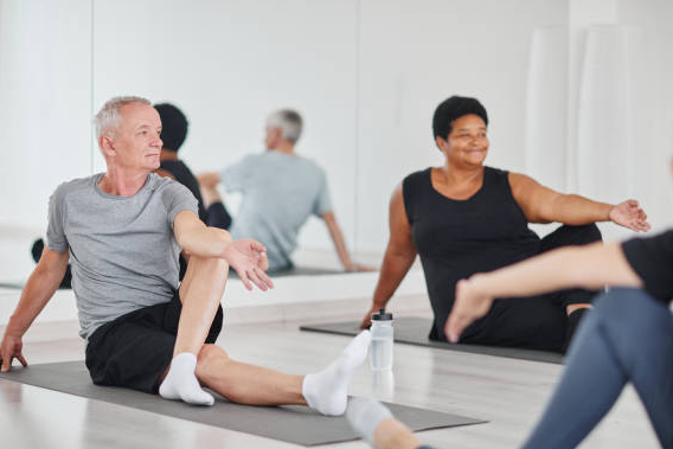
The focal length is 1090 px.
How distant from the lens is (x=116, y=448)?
97.5 inches

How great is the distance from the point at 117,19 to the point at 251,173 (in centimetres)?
108

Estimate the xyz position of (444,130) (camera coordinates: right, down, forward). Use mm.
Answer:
(418, -361, 4208)

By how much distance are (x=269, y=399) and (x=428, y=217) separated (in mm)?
1504

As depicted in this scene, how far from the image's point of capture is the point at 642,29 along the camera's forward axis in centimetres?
691

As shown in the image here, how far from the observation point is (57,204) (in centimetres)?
318

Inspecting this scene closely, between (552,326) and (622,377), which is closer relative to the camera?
(622,377)

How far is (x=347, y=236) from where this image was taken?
5758 millimetres

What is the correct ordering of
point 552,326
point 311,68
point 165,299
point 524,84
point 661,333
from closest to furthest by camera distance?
point 661,333, point 165,299, point 552,326, point 311,68, point 524,84

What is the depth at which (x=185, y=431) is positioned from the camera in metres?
2.65

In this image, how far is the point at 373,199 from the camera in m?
5.88

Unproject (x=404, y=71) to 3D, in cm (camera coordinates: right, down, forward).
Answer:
(37, -83, 596)

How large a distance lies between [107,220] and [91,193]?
0.10m

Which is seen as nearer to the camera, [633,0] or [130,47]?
[130,47]

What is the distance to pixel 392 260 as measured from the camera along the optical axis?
4425 millimetres

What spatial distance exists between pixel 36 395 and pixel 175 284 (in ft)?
1.67

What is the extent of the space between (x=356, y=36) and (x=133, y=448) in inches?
143

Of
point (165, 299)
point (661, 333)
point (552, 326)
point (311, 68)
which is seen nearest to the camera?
point (661, 333)

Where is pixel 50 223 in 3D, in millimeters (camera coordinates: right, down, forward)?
(-846, -4, 3225)

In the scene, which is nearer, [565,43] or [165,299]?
[165,299]

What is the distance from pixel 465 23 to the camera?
20.8ft

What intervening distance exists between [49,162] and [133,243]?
1.52m

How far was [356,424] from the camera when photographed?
6.78ft
